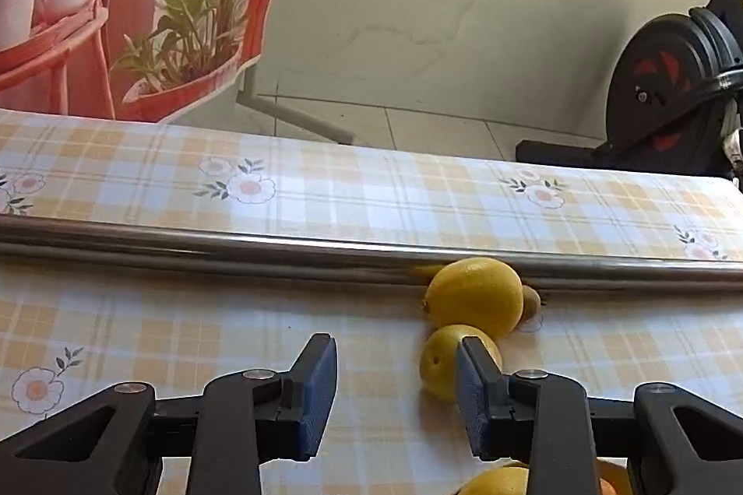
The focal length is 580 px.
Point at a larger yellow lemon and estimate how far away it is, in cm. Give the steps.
Pixel: (474, 290)
Endpoints: (428, 285), (523, 304)
Size in pixels = sqrt((523 - 428)^2 + (304 - 285)^2) = 97 px
Physical size: about 6.1 cm
Depth = focal length * physical size / size in pixels = 580 * 6.1 / 97 = 36.5 cm
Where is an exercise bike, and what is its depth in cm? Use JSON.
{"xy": [686, 97], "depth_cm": 117.5}
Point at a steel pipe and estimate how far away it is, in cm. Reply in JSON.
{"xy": [245, 255], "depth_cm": 35.9}
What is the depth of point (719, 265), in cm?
46.1
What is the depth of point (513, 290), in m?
0.353
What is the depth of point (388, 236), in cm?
43.9
